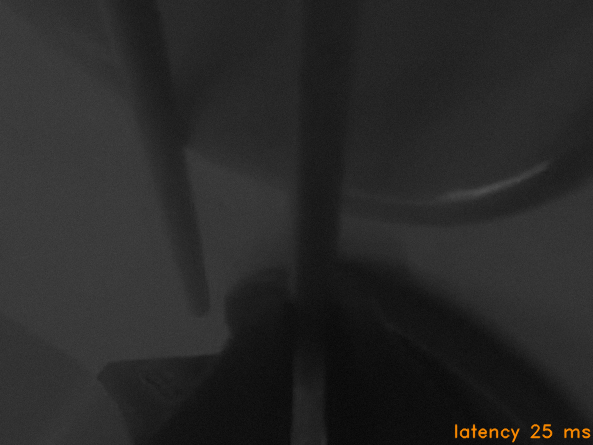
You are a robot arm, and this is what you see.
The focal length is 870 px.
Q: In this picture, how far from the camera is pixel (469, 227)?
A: About 0.223 m.
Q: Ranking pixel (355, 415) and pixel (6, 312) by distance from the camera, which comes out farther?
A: Pixel (6, 312) sits farther back.
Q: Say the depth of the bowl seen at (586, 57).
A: Around 0.105 m.
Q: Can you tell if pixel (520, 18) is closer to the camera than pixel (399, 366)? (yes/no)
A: no
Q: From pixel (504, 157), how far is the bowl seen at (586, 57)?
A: roughly 0.016 m
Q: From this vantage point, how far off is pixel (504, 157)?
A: 0.109 m or so.
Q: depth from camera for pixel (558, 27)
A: 0.112 m or so.
